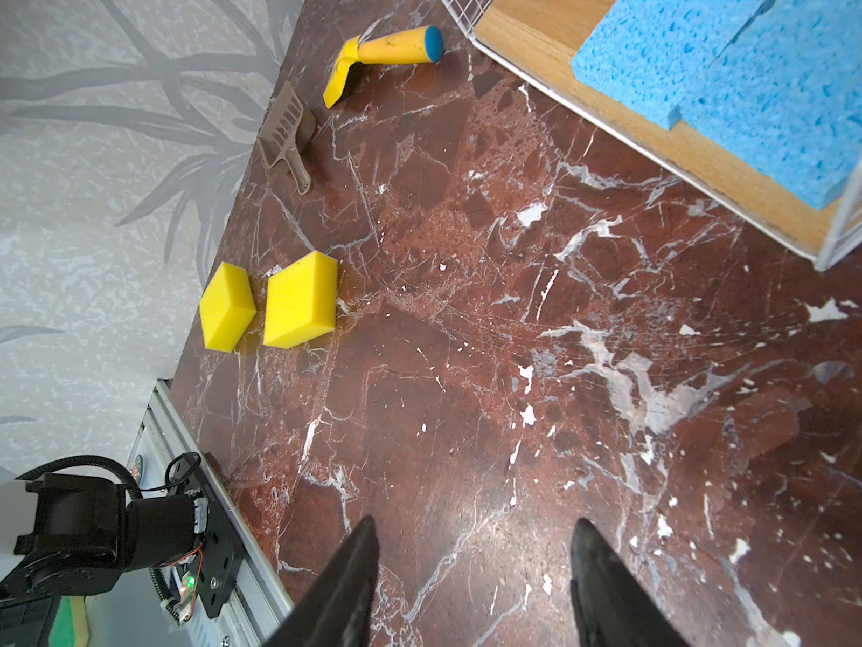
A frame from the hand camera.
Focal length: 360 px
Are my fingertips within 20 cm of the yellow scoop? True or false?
false
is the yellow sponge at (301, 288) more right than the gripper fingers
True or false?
false
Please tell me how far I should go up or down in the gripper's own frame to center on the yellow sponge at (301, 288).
down by 4.1 cm
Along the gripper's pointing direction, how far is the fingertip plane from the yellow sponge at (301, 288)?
27.0 cm
